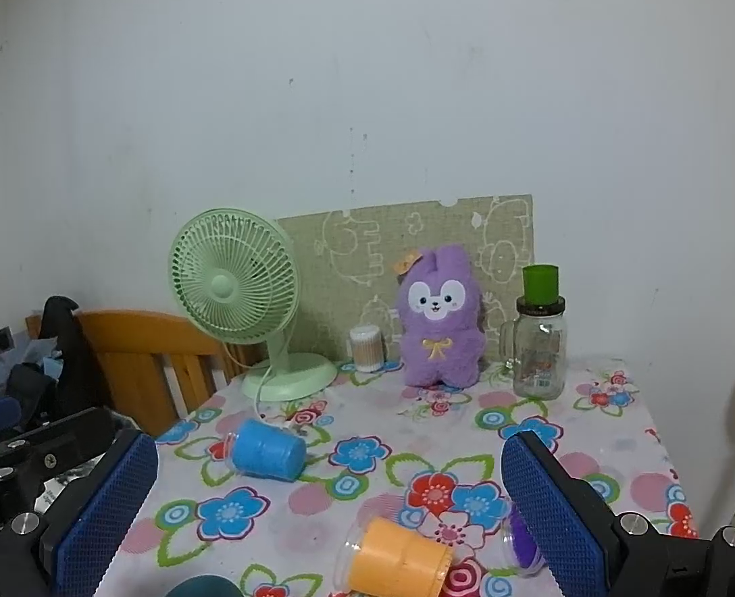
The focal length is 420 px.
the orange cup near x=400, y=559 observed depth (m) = 0.26
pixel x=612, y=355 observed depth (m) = 0.65
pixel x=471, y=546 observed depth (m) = 0.33
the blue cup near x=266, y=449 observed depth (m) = 0.44
